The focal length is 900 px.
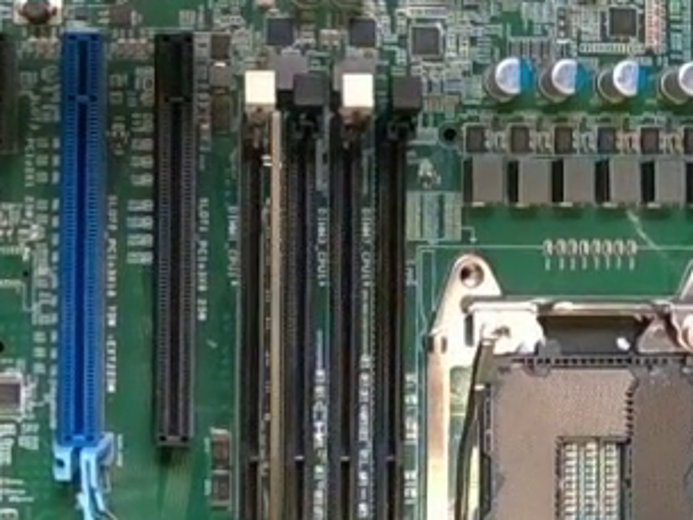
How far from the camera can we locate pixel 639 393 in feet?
0.72

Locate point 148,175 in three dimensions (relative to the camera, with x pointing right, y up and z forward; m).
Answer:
(-0.045, 0.019, 0.200)

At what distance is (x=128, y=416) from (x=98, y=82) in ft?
0.25

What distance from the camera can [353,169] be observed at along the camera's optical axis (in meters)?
0.20

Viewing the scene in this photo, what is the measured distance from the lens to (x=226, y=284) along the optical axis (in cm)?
20.4

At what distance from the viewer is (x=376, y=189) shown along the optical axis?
20.7 cm

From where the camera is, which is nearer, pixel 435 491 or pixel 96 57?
pixel 96 57

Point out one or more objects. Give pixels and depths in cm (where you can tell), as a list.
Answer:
- motherboard [10,253]: 19.5 cm
- ram [276,341]

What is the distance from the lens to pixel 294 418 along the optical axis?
0.21 metres

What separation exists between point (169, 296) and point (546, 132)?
0.10 meters

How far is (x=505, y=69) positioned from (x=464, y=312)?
2.19 inches

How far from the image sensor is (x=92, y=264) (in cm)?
19.1

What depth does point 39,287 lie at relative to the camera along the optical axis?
0.644ft

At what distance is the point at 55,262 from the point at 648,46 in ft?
0.48

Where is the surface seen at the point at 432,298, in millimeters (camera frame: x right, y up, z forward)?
(19, -9, 212)

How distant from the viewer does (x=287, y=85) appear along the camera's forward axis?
20.2 cm
